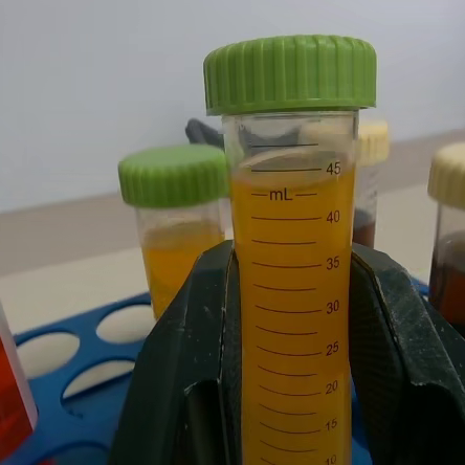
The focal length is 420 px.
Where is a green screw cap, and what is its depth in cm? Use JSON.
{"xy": [306, 71], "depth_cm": 7.0}
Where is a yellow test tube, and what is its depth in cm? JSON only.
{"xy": [289, 94], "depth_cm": 7.1}
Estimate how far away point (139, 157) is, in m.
0.137
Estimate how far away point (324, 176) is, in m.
0.078
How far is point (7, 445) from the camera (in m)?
0.121
